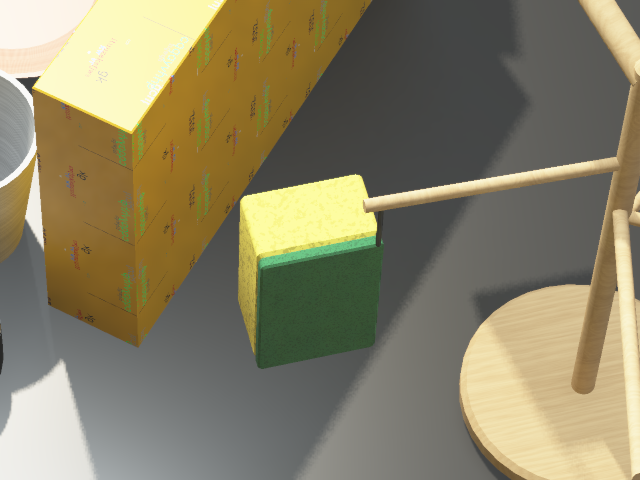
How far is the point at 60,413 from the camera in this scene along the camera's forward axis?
4.928 ft

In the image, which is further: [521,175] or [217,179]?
[217,179]

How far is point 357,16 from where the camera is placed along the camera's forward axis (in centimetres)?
163.9

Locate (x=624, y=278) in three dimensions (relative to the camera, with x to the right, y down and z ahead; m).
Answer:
(0.133, 0.017, 1.319)

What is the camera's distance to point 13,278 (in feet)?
5.07

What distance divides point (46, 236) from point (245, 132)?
0.12m

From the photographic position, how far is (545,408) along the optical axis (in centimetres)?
149.7

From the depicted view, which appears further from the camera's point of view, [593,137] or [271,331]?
[593,137]

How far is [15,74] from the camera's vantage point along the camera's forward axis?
158.7cm

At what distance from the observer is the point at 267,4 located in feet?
4.85

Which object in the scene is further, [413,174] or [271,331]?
[413,174]

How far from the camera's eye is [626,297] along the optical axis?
1306 mm

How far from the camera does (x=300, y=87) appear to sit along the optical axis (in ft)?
5.23

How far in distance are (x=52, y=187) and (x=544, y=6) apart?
34.5 cm

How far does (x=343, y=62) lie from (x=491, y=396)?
0.751ft

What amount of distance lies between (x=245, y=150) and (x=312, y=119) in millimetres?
69

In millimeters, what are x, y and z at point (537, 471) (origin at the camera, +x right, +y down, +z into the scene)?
(107, 113, 1477)
